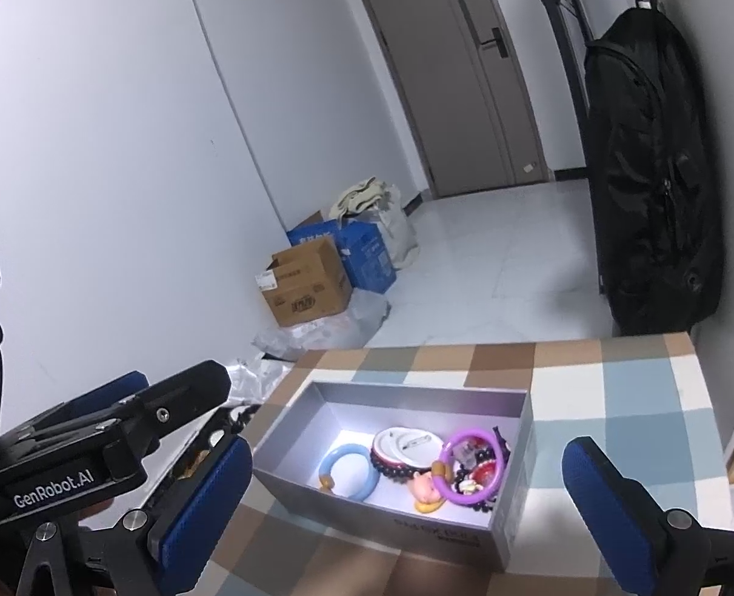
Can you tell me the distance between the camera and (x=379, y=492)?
25.3 centimetres

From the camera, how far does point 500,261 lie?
4.733 ft

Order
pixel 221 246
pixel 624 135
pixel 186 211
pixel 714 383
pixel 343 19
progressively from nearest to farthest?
pixel 624 135
pixel 714 383
pixel 186 211
pixel 221 246
pixel 343 19

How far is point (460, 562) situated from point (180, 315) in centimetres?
109.6

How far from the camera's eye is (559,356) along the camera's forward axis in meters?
0.304

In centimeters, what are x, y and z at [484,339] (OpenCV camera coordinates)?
(34.6, 12.1, 106.0)

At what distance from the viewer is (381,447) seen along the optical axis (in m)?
0.260

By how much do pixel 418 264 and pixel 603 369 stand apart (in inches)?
57.02

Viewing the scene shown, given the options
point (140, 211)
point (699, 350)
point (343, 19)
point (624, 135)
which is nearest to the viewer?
point (624, 135)

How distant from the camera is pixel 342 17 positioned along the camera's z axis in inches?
76.23

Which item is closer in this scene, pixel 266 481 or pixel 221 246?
pixel 266 481

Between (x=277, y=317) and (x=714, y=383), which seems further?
(x=277, y=317)

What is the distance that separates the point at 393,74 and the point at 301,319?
1.904 m

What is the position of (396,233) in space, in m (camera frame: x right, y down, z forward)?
(0.131, -0.293, 1.680)

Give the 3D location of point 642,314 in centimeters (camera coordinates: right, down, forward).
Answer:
(36.6, 1.5, 40.0)

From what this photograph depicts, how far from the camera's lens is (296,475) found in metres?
0.278

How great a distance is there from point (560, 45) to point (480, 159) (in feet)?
5.689

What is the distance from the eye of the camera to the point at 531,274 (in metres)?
1.270

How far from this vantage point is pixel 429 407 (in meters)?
0.257

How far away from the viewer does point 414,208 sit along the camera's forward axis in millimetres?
2562

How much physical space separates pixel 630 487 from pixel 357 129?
2206 millimetres

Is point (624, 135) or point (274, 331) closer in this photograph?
point (624, 135)

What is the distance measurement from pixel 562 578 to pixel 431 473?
0.368 feet
